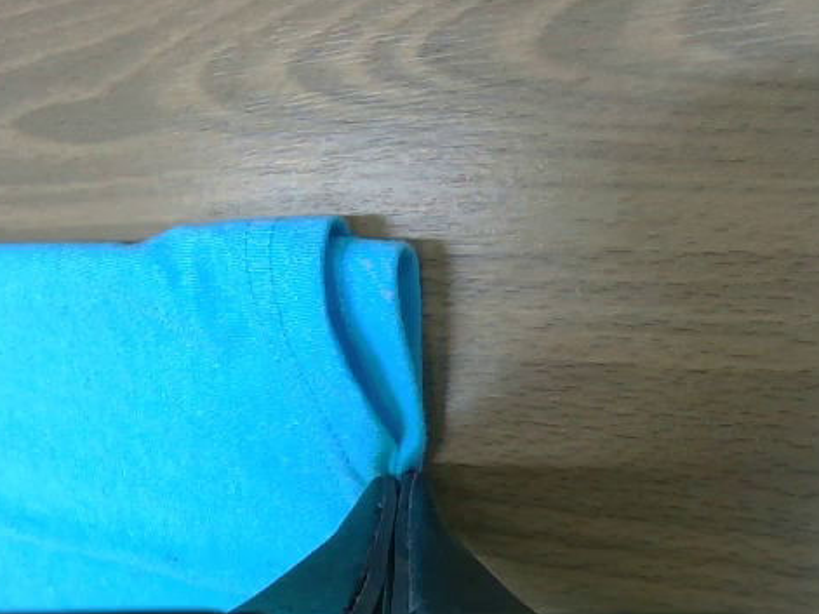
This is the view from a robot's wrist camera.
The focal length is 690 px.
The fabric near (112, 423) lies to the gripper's left.
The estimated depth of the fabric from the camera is 178 millimetres.
